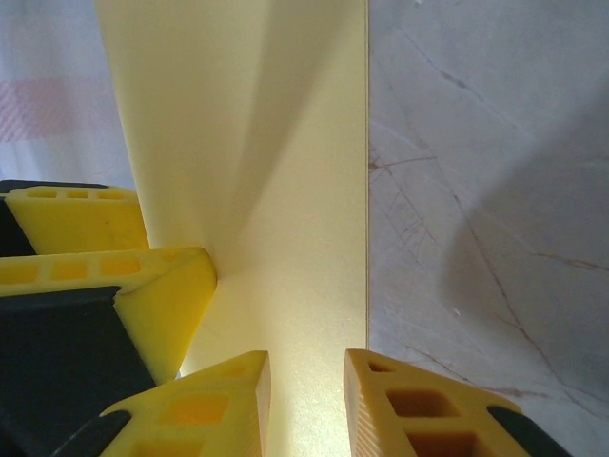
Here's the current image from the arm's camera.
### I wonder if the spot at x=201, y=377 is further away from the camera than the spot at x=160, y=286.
No

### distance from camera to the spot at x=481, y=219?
6.8 centimetres

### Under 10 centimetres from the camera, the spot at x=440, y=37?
Yes

